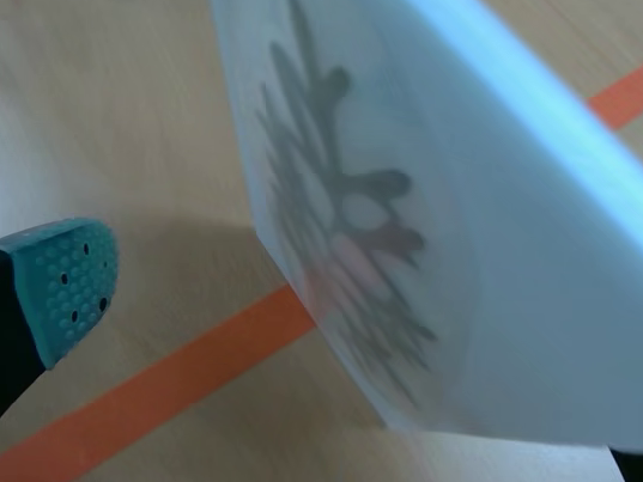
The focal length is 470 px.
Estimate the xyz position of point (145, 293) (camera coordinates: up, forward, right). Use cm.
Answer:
(-2.1, 18.9, -6.9)

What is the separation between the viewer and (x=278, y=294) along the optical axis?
0.19 m

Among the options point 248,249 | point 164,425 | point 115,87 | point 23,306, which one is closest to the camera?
point 23,306

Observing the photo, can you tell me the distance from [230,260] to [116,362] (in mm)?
56

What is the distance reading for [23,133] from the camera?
0.703 ft

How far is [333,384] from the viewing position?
0.582 feet

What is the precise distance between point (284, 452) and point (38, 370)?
9.9 centimetres

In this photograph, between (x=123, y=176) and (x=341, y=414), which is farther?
(x=123, y=176)

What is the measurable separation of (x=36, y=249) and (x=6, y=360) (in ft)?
0.07

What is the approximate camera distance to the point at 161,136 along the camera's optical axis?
8.44 inches

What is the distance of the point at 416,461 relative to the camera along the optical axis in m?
0.17

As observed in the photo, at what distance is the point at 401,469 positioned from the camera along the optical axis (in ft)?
0.55

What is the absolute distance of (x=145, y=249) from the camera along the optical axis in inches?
7.69

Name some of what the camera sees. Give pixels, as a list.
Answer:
- card (438, 244)

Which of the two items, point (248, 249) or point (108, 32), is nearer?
point (248, 249)

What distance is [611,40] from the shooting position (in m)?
0.24

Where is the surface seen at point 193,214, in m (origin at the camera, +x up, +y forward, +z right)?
(0.011, 0.201, -0.054)

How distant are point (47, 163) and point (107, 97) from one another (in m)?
0.04
